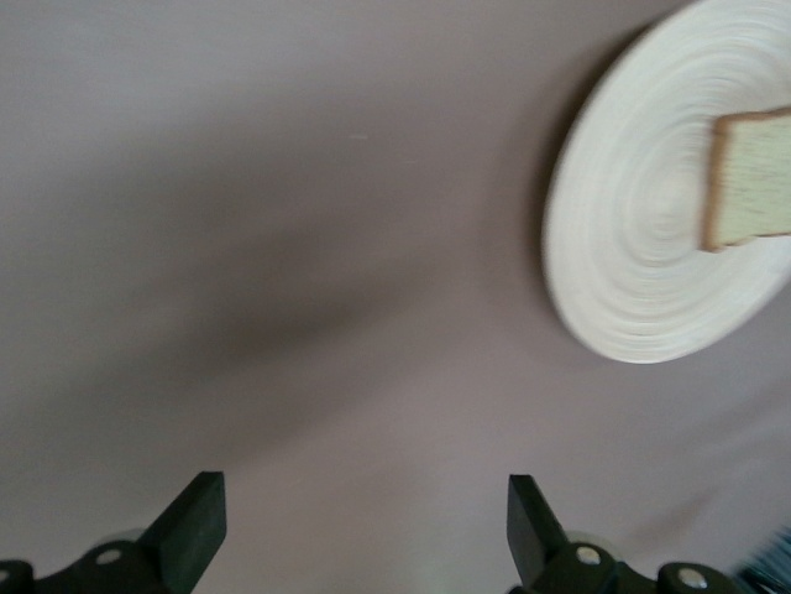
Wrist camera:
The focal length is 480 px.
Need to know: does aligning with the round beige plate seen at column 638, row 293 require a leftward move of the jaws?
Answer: no
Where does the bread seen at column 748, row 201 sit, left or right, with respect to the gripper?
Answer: Right, as far as I can tell.
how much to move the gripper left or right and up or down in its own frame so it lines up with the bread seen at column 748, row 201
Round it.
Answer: Shift 31 cm to the right and 13 cm up.
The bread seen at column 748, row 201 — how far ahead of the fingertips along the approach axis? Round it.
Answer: It's 26 cm.
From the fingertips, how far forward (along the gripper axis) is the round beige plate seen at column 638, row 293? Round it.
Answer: Looks like 27 cm.
